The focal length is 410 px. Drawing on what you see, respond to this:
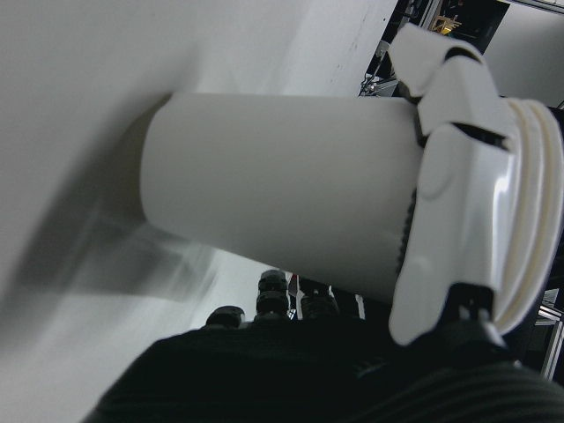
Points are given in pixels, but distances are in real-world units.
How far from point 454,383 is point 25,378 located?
135 millimetres

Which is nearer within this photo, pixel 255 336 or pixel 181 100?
pixel 255 336

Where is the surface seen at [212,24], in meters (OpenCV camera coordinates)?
(-0.028, -0.075, 0.161)

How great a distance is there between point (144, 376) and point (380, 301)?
0.239ft

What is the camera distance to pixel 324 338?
0.330 feet

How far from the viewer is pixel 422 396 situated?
7.4 cm

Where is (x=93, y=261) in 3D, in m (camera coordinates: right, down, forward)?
(-0.069, 0.017, 0.148)

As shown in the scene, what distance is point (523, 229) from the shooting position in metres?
0.09

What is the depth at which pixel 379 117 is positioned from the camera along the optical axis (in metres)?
0.12

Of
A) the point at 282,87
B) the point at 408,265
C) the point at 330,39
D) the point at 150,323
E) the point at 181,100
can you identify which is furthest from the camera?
the point at 330,39

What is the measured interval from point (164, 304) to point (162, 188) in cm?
9.7

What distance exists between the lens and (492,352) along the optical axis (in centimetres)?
7.1

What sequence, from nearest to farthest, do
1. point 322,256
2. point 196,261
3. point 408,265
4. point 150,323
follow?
1. point 408,265
2. point 322,256
3. point 150,323
4. point 196,261

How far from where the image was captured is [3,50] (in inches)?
3.52

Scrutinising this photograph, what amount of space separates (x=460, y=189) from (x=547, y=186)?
0.104 ft

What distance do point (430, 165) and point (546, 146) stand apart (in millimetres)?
33

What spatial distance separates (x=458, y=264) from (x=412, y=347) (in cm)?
1.9

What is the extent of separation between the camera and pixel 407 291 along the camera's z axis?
85 millimetres

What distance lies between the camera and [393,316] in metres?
0.09

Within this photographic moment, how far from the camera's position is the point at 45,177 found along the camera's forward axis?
0.11m

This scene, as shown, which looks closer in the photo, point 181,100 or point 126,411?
point 126,411

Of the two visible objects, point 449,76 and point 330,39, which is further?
point 330,39

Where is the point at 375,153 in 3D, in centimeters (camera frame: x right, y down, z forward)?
(2.6, -1.7, 11.4)
